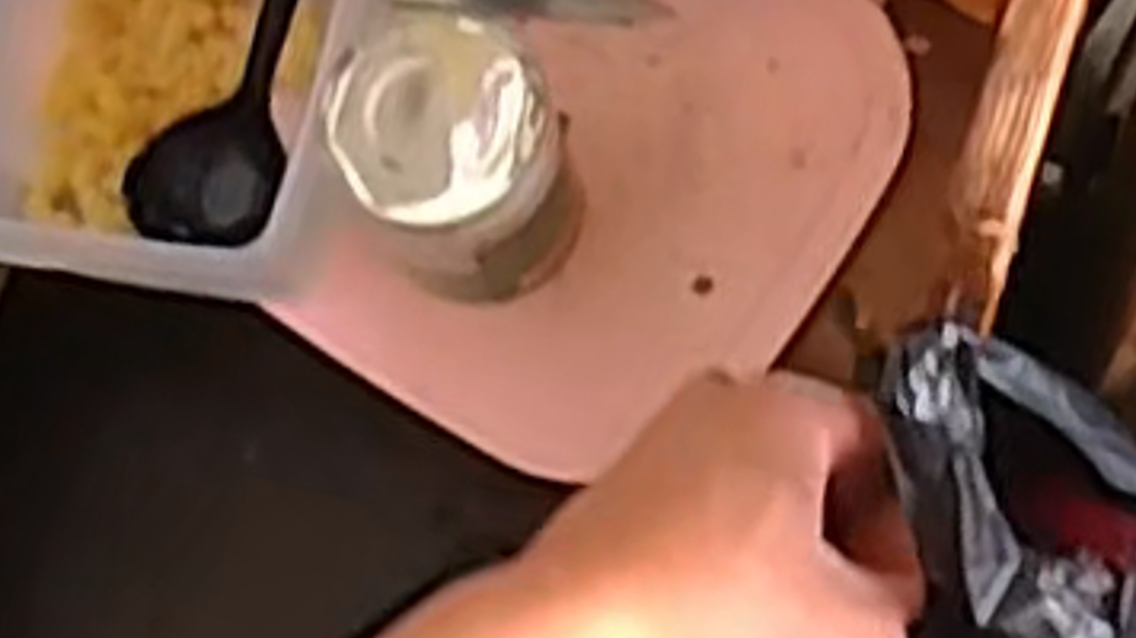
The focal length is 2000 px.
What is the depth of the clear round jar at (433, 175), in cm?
68.5
